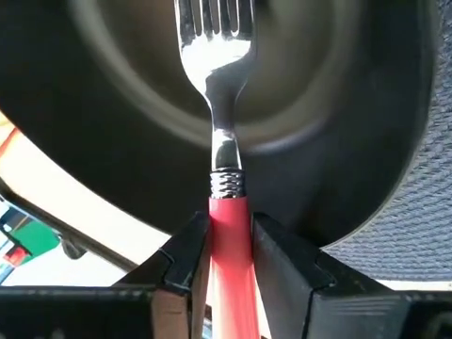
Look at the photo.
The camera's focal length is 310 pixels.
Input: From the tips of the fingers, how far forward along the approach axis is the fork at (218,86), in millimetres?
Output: 9
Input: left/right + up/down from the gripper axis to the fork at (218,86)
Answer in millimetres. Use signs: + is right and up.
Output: [-6, 48]
